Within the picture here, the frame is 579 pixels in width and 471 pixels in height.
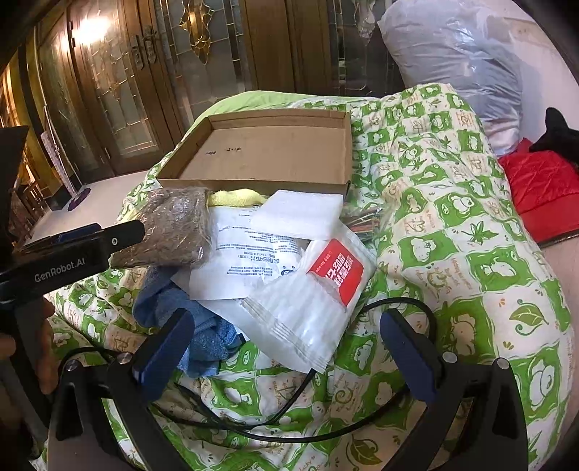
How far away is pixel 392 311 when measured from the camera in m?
0.095

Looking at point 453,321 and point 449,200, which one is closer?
point 453,321

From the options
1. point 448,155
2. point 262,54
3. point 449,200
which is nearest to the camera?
point 449,200

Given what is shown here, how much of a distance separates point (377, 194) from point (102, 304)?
0.383 m

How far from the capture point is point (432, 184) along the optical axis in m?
0.190

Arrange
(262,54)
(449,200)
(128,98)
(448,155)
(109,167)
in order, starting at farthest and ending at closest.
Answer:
(109,167)
(128,98)
(262,54)
(448,155)
(449,200)

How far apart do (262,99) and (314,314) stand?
507 millimetres

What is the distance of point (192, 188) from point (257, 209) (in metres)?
0.083

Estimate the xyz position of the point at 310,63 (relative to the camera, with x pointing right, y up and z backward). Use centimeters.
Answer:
(11.7, 88.0, -82.0)

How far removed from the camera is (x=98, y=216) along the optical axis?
117.7cm

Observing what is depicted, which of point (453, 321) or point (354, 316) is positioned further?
point (354, 316)

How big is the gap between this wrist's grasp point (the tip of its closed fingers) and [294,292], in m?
0.024

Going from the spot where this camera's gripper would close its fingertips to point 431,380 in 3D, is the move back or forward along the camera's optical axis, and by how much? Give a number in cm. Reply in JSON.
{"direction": "back", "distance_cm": 7.7}

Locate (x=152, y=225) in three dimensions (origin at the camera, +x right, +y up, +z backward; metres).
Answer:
(-0.132, 0.019, -0.190)

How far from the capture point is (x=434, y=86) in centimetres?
26.2

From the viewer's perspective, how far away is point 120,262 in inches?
5.95

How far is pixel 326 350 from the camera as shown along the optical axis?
0.469 feet

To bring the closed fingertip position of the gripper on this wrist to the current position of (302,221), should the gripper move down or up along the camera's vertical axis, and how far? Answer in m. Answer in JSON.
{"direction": "up", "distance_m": 0.057}

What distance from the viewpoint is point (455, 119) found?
9.53 inches

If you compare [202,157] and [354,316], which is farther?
[202,157]

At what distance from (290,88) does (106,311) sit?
1172mm

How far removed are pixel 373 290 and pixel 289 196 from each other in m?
0.129

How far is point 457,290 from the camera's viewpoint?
103 millimetres

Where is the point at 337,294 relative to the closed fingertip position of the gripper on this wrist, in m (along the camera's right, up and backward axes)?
(0.036, -0.001, -0.031)

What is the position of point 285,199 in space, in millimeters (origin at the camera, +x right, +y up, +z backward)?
(-1, 47, -231)

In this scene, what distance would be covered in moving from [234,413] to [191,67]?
4.678ft

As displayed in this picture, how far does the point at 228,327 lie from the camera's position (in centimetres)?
18.1
